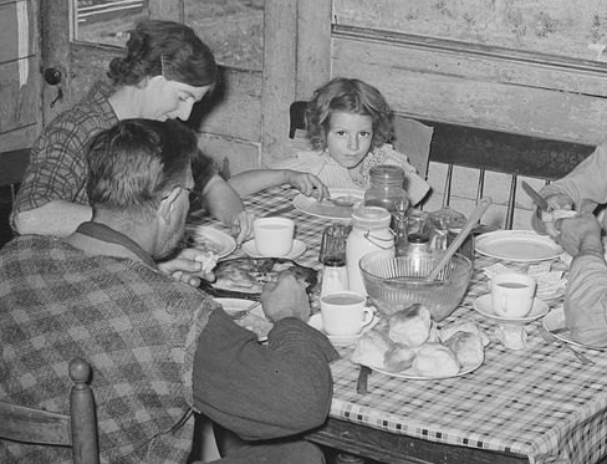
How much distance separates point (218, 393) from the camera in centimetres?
267

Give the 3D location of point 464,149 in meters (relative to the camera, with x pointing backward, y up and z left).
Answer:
(-4.75, 0.29, -0.58)

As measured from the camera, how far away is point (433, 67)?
4.92 metres

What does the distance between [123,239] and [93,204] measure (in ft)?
0.39

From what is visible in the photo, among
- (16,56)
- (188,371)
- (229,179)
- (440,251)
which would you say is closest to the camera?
(188,371)

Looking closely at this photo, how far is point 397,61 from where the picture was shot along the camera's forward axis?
16.3 feet

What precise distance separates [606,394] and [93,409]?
1117 mm

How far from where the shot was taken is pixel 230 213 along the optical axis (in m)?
4.08

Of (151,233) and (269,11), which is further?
(269,11)

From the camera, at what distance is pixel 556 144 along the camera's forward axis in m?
4.62

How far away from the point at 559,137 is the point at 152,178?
2.30 m

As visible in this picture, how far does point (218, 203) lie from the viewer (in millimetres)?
4112

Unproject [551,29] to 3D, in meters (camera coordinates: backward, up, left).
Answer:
(-4.65, 0.72, -0.87)

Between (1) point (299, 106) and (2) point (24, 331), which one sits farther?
(1) point (299, 106)

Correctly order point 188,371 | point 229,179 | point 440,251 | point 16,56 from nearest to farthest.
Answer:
point 188,371 < point 440,251 < point 229,179 < point 16,56

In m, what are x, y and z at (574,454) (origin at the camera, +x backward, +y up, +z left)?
(-2.80, -0.47, -0.57)

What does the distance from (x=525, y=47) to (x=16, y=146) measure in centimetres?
218

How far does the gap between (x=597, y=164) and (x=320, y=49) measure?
134 centimetres

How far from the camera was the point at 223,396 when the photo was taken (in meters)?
2.68

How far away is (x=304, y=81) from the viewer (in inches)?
204

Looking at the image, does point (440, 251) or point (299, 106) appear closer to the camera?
point (440, 251)

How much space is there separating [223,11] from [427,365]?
2.67 m

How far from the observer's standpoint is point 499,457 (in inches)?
107
